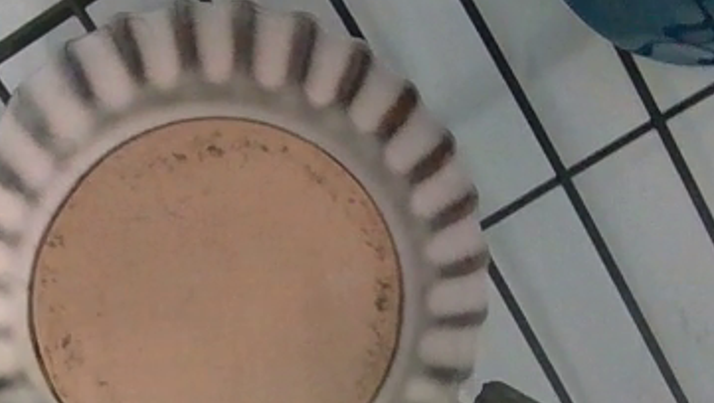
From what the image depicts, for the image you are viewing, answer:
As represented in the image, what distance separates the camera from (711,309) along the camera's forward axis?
257mm

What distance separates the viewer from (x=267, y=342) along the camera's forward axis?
13.0cm

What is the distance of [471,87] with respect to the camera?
24.1 cm

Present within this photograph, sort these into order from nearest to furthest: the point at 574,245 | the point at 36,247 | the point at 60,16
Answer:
1. the point at 36,247
2. the point at 60,16
3. the point at 574,245

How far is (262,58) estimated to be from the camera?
0.416 feet

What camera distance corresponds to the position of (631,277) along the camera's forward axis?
253 millimetres

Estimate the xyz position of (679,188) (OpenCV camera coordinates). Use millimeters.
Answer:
(88, -2, 253)

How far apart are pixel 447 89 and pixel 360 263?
0.389 ft

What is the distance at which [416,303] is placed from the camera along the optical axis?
131mm

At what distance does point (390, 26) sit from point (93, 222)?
130mm

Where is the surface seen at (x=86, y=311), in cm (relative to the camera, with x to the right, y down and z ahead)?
(-4.2, 1.7, 12.6)

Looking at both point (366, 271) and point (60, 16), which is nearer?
point (366, 271)

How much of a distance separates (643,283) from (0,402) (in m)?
0.186

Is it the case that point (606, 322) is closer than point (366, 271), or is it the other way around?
point (366, 271)

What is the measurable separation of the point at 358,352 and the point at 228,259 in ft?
0.081

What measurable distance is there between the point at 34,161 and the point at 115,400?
0.039 meters

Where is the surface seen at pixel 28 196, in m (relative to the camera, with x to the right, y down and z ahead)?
(-0.050, -0.001, 0.124)

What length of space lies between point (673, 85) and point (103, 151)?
0.175 meters

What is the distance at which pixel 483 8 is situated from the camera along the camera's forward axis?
240 millimetres

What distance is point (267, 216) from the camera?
0.421ft

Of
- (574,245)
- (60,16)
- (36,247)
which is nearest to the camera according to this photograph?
(36,247)

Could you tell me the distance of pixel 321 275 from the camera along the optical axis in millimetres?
130
